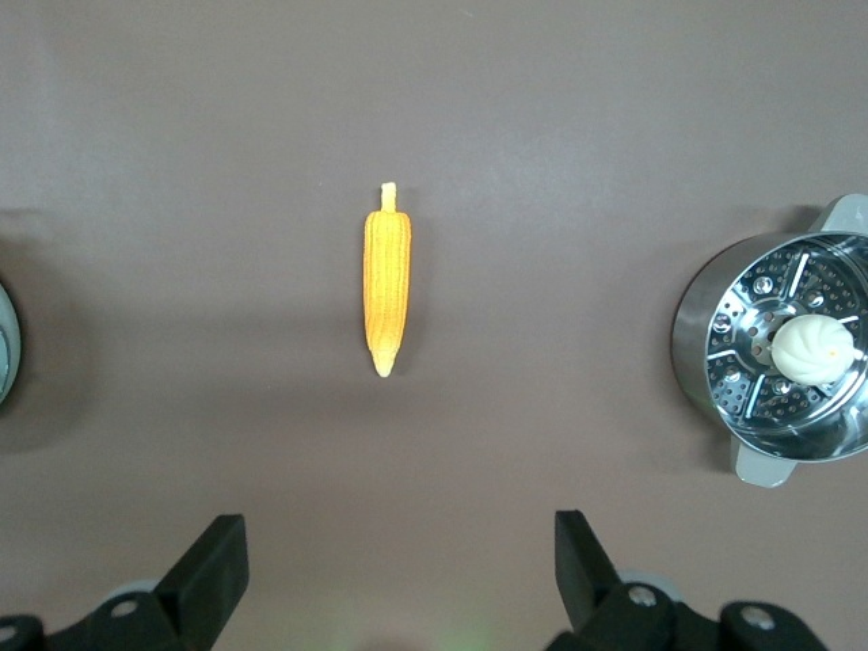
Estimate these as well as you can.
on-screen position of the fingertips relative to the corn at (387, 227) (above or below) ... Below.
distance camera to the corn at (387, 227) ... 0.54 m.
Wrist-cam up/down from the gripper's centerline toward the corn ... Up.
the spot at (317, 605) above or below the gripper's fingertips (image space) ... Below.
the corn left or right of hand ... Left.
